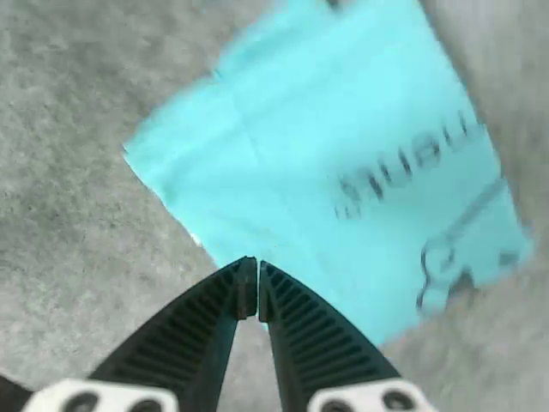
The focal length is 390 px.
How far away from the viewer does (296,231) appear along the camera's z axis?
20.9 cm

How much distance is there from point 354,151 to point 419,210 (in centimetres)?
4.9

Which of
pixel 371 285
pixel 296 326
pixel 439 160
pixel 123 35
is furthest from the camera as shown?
pixel 371 285

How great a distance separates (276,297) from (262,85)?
0.107m

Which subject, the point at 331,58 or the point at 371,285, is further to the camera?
the point at 371,285

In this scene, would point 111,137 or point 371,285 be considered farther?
point 371,285

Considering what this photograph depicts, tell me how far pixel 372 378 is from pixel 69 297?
0.207 metres

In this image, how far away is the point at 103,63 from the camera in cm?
17.7

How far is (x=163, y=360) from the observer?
0.085 metres

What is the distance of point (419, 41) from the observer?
0.173 m

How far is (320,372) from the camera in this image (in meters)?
0.084

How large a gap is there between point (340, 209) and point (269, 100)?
0.067 metres

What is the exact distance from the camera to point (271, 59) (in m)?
0.176

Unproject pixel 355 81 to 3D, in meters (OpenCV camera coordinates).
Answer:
(0.034, -0.058, 0.180)

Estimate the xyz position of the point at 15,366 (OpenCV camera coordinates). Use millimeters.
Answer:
(-175, 104, 251)

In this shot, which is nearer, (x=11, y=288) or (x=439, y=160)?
(x=439, y=160)

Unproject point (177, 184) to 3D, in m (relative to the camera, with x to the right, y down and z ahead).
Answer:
(-0.055, -0.011, 0.200)

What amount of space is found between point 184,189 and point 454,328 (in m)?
0.181

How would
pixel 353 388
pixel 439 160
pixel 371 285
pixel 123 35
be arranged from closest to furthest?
1. pixel 353 388
2. pixel 123 35
3. pixel 439 160
4. pixel 371 285

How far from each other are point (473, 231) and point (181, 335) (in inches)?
6.82

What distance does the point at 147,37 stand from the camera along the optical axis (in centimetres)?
17.3

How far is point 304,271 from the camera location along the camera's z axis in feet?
0.721

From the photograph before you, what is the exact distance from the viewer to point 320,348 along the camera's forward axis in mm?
92
